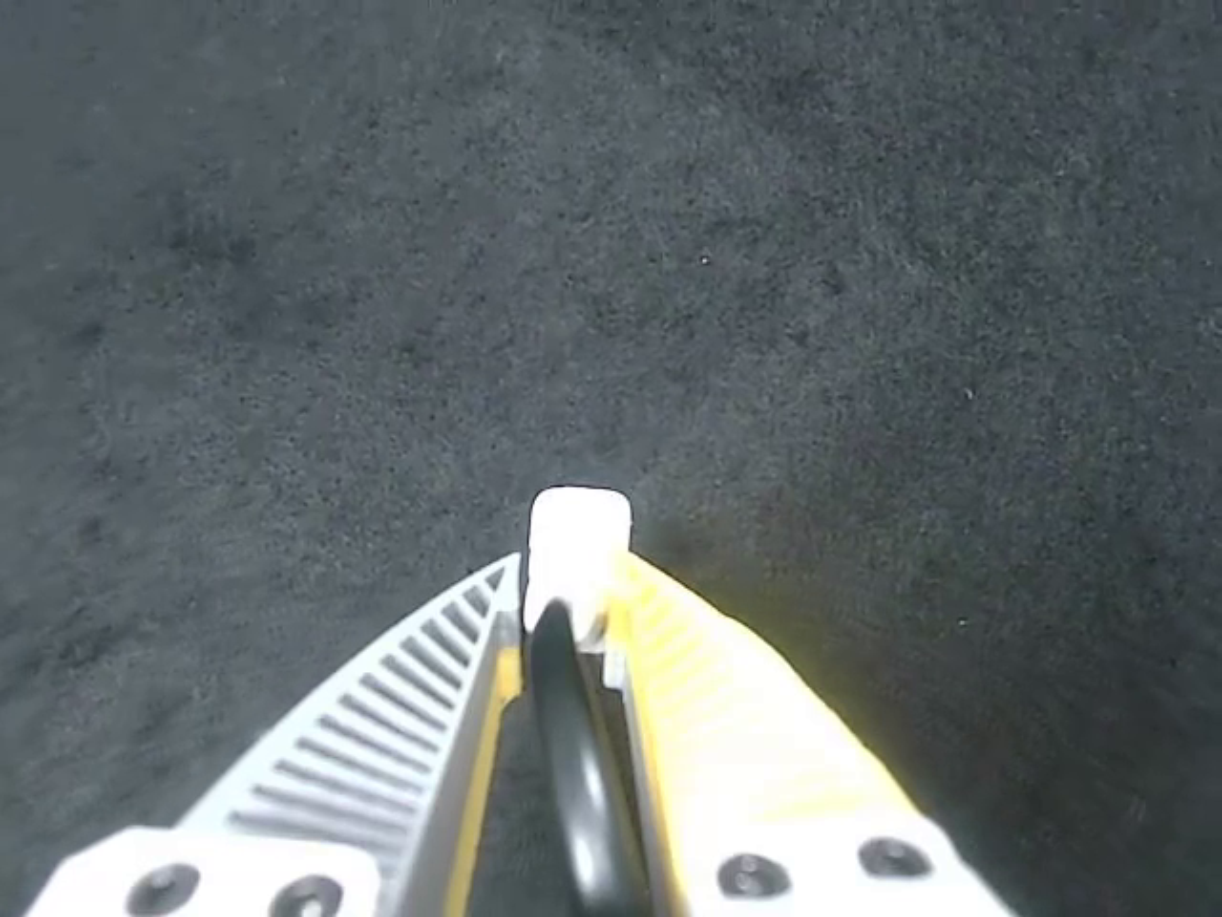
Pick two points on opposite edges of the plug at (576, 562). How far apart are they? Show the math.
Physical span ~ 2.0 cm
Edges: (572, 615), (583, 488)
Apparent span = sqrt((583 - 572)**2 + (615 - 488)**2) = 127 px
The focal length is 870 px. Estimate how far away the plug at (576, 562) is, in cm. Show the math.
Depth = focal length * physical span / apparent span = 870 * 2.0 / 127 = 13.7 cm
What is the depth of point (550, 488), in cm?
17.1
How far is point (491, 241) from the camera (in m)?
0.181
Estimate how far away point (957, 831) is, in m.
0.162
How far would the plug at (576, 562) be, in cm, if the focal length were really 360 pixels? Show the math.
Depth = focal length * physical span / apparent span = 360 * 2.0 / 127 = 5.7 cm
